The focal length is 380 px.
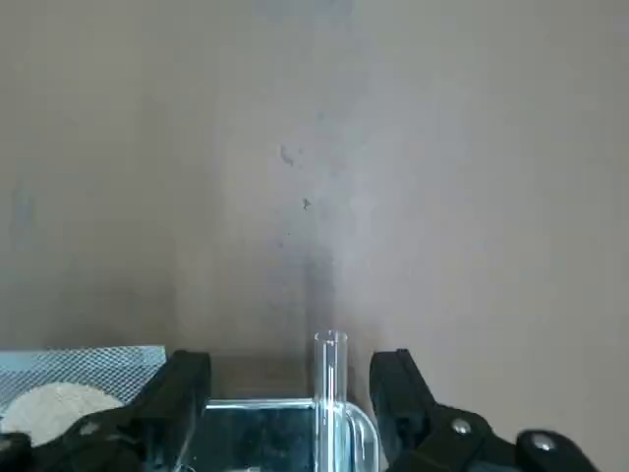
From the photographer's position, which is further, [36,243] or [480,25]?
[480,25]

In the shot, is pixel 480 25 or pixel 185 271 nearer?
pixel 185 271

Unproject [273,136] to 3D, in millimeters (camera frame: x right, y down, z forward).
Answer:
(-30, -71, 260)

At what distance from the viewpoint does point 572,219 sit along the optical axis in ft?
0.857

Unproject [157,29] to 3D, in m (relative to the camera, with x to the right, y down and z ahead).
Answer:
(-0.112, -0.147, 0.263)

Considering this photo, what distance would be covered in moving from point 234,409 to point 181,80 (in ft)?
0.733

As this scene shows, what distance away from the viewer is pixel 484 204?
0.260 metres

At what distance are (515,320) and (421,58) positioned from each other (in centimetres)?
19.2

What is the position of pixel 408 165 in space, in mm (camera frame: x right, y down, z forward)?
(62, -51, 261)

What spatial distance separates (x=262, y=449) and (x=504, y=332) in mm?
176

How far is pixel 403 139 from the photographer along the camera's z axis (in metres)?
0.262

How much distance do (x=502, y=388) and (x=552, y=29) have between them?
25.7 centimetres

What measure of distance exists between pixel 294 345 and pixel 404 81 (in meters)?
0.197

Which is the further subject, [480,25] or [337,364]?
[480,25]

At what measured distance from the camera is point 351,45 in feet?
0.875

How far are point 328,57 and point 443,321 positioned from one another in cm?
19.8

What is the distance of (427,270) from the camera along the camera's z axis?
0.256 meters

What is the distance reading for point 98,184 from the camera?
25.3cm

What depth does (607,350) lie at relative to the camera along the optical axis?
10.02 inches

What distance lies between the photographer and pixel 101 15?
0.263 meters

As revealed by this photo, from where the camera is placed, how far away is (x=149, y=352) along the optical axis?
0.701ft
